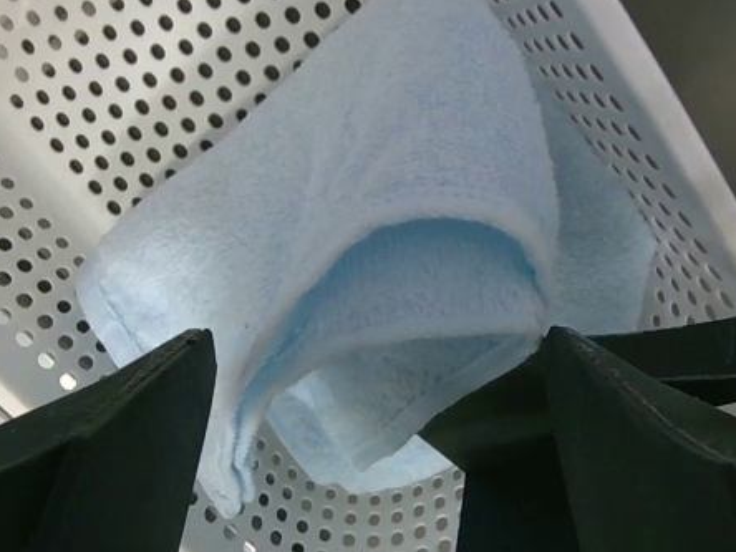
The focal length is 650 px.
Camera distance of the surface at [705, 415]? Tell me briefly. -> 9.4 centimetres or so.
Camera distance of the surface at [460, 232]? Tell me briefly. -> 15.1 centimetres or so.
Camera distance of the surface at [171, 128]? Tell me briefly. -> 27.1 centimetres or so.
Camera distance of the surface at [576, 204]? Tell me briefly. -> 25.5 centimetres or so.
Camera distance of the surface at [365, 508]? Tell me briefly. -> 31.8 centimetres or so.
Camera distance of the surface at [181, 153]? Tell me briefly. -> 28.0 centimetres or so.
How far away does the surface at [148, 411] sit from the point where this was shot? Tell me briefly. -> Depth: 10.7 centimetres.
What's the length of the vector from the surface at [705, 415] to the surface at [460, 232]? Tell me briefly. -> Roughly 7.1 centimetres.
